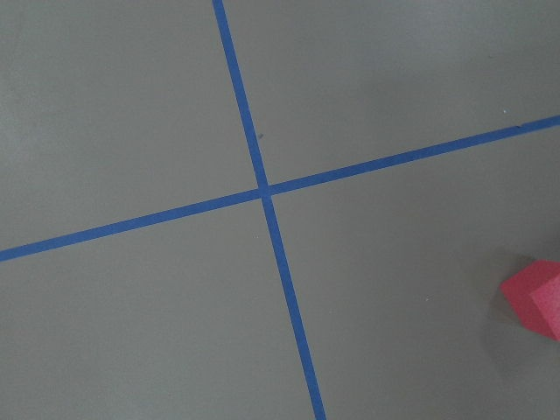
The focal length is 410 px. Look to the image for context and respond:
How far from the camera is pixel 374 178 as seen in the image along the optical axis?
0.41 meters

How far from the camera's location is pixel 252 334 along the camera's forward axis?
1.293ft

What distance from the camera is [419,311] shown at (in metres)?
0.40

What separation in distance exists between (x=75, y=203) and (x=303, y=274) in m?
0.23

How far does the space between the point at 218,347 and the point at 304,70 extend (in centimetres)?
28.8

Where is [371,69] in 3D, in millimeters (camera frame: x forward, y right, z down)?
(414, 93, -145)

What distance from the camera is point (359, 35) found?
415mm

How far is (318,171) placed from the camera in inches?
15.97

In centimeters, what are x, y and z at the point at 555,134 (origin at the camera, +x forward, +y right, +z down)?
(41.9, 28.5, -8.0)

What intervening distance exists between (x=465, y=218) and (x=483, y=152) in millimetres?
70

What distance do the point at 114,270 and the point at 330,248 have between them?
0.21 meters

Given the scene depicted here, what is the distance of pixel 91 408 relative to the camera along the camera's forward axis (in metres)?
0.39

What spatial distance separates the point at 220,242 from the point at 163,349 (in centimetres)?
11.5

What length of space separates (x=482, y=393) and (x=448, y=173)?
221 millimetres

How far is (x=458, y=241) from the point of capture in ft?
1.34

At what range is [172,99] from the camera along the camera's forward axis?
1.322 ft

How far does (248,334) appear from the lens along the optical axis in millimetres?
394

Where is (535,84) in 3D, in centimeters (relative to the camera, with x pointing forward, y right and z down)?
(42.1, 26.6, -13.3)
